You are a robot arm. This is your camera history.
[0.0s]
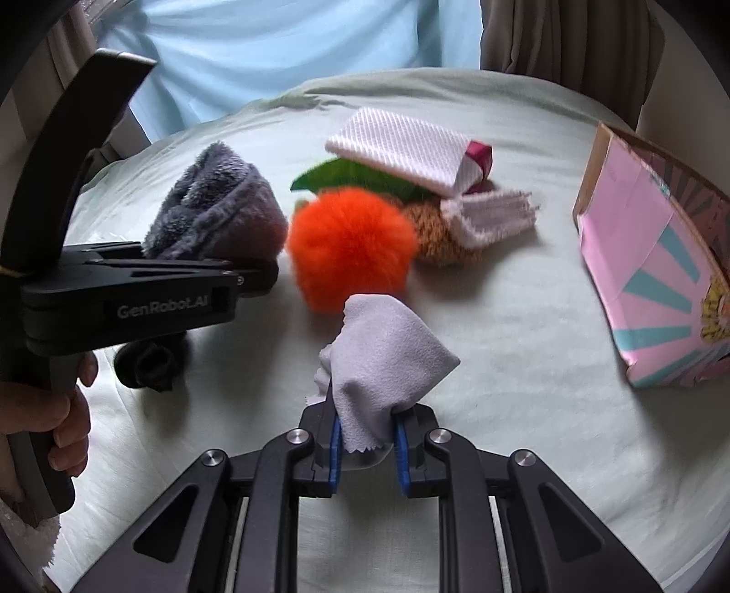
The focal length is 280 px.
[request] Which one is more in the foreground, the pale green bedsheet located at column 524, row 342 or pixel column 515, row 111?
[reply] Closer: the pale green bedsheet located at column 524, row 342
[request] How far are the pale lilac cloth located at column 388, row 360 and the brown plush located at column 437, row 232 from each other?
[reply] Straight line: 8.7 centimetres.
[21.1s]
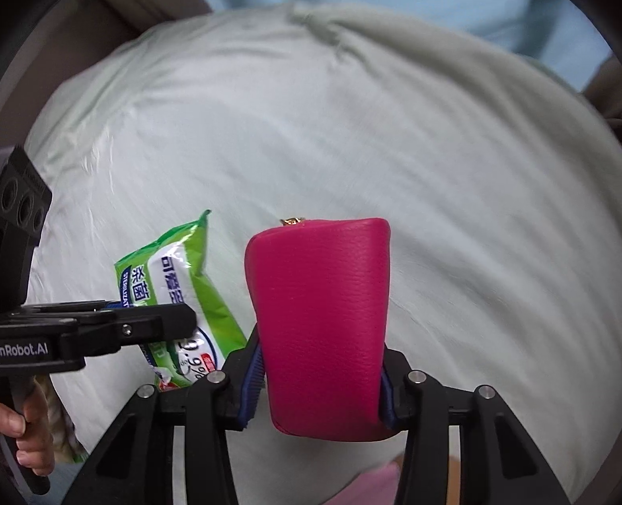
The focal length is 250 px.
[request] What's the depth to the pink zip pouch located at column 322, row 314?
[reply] The camera is 7.7 centimetres from the pink zip pouch located at column 322, row 314.
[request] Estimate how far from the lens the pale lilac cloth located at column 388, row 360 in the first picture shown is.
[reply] Maybe 9.1 centimetres.
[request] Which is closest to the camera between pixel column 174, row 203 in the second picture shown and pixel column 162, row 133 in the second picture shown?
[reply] Pixel column 174, row 203 in the second picture shown is closer.
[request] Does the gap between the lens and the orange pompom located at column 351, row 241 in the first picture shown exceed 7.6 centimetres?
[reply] Yep
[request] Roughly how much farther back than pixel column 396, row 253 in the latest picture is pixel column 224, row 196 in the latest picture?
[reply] About 4.2 centimetres.
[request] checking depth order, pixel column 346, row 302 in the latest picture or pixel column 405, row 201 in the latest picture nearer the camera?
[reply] That's pixel column 346, row 302 in the latest picture.
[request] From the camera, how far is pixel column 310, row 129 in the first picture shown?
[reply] About 31.9 centimetres from the camera.
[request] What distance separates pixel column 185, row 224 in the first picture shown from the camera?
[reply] 11.3 centimetres from the camera.
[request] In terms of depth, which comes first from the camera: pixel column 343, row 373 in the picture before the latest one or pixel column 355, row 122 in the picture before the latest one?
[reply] Should be pixel column 343, row 373 in the picture before the latest one.
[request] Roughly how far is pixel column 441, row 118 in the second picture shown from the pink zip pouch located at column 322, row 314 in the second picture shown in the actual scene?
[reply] Estimated: 22.1 centimetres.
